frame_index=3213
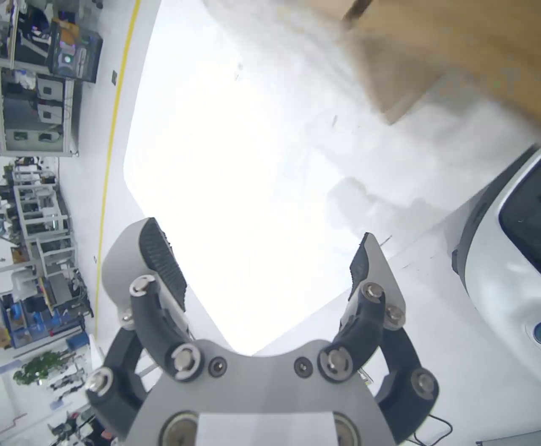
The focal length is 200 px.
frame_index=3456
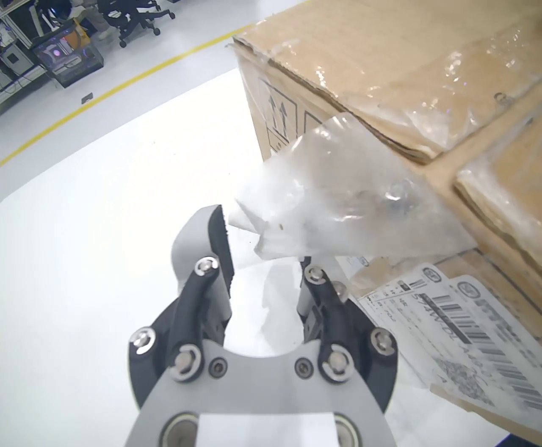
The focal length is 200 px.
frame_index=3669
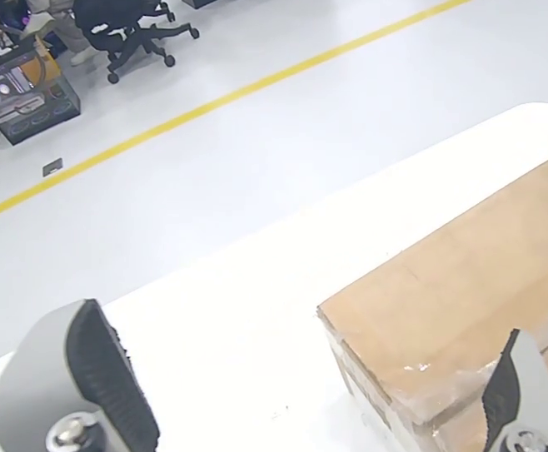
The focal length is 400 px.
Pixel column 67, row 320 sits 0.10 meters from the camera.
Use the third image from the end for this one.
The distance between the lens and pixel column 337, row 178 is 0.23 meters.
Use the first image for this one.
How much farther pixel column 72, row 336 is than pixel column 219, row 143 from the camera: 3.71 meters.
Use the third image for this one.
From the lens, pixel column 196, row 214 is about 1.74 meters away.
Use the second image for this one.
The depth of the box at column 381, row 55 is 0.08 meters.
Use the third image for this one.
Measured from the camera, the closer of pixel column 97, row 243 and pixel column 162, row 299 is pixel column 162, row 299.
